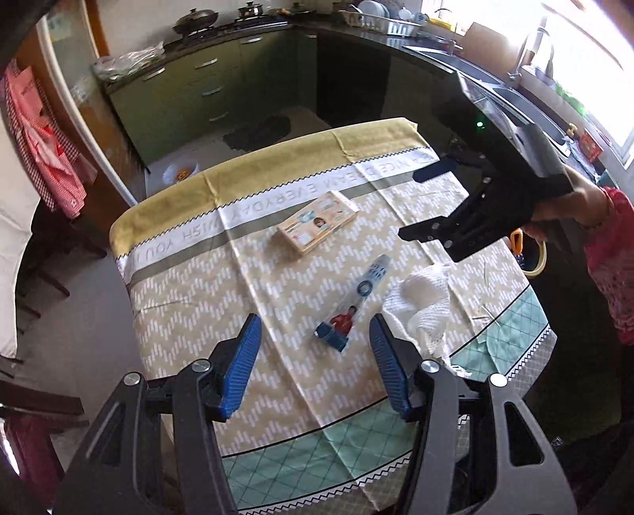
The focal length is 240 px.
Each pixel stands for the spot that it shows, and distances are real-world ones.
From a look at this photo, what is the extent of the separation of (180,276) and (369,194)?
315 millimetres

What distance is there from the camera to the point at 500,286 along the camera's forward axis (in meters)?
0.303

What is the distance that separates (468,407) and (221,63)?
176.6cm

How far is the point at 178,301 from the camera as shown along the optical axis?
294 mm

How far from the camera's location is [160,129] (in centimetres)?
122.3

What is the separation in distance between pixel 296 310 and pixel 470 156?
0.854 feet

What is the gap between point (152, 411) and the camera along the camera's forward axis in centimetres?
6.3

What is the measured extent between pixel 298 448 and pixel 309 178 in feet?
1.283

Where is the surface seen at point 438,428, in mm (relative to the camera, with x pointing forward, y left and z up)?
(52, -36, -49)

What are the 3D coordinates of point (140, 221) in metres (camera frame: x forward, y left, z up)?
(0.340, 0.300, 0.067)

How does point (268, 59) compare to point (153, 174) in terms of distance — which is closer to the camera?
point (268, 59)

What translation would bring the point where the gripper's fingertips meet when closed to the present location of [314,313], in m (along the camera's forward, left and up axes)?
(0.160, 0.000, -0.030)

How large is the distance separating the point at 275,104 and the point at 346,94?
0.700 metres

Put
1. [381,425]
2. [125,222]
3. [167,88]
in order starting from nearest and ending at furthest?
[381,425]
[125,222]
[167,88]

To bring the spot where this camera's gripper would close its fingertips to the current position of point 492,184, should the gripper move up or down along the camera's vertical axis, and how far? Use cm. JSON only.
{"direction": "up", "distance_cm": 9.2}

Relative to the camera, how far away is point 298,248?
31.5 cm

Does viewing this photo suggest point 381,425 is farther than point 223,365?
Yes

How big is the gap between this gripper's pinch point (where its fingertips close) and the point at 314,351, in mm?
156

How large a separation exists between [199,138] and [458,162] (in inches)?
70.88

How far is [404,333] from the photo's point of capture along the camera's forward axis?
0.802 feet

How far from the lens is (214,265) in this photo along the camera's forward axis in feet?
1.047

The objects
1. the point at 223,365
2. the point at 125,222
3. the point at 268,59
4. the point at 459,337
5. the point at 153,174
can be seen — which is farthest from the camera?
the point at 153,174

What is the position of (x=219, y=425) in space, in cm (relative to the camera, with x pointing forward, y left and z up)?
(22.4, 11.3, -19.6)

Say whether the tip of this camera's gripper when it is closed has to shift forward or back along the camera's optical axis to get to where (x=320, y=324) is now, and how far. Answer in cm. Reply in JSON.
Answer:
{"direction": "forward", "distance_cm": 14.4}

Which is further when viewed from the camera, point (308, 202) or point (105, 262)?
point (105, 262)

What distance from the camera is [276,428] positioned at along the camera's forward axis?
0.744 feet

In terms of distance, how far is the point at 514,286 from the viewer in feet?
0.991
